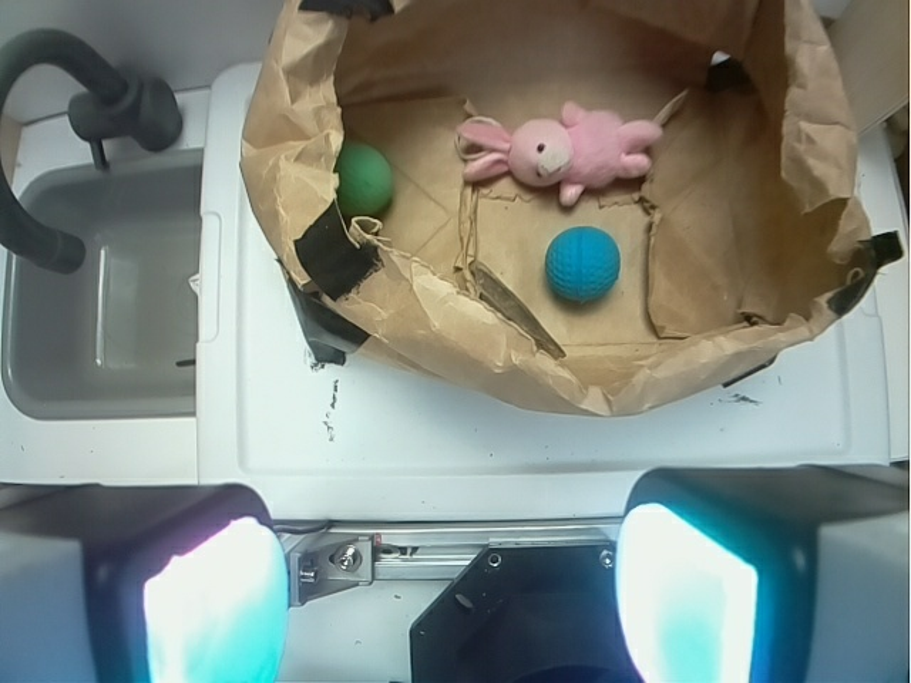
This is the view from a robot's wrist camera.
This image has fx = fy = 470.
**Question:** If the gripper were lined up over the green ball at pixel x=365, y=171 but meant to reach the pink bunny, which way should it shift in the image, right or left?
**Answer:** right

**Question:** In normalised coordinates running from -1 at the left edge to +1 at the right edge, is the black faucet's horizontal coordinate negative or positive?
**Answer:** negative

**Question:** Which half of the picture would contain the black faucet, left or right, after a flip that keeps the top and bottom edges where they are?
**Answer:** right

**Question:** In a copy of this image mirrored left-to-right, is the pink bunny to the left or right of the green ball at pixel x=365, y=171?
**Answer:** left

